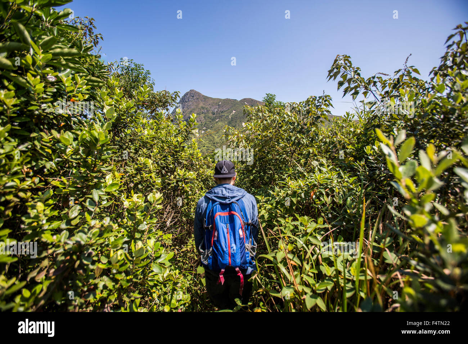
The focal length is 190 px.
Q: What's the blue hooded jacket's width?
A: For the blue hooded jacket, the width is 0.50 m.
Q: teleop here, will the dark trousers fit between the pads at 0.18 m open? Return a boolean.
A: false
Q: I need the width of the man.
A: Side to side, the width of the man is about 0.47 m.
Q: Compute the depth of the man in camera coordinates.
A: The range from the camera to the man is 1.40 m.
Q: What's the straight distance from the man @ (x=220, y=233) over to the blue hooded jacket @ (x=225, y=198)?
A: The man @ (x=220, y=233) and the blue hooded jacket @ (x=225, y=198) are 0.26 m apart.
Q: What's the spatial distance between the jacket hood @ (x=225, y=193) and the dark trousers @ (x=227, y=288)?
A: The distance of the jacket hood @ (x=225, y=193) from the dark trousers @ (x=227, y=288) is about 0.73 m.
